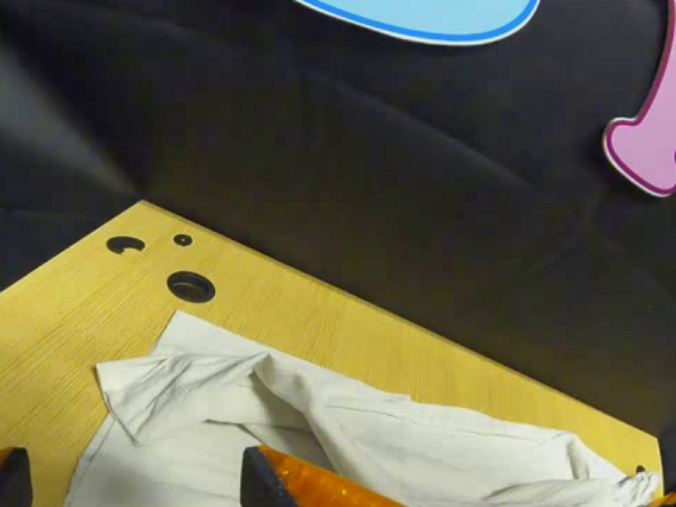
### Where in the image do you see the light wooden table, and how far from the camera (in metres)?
(30, 401), 0.261 meters

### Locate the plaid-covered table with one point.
No plaid-covered table in view

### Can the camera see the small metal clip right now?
No

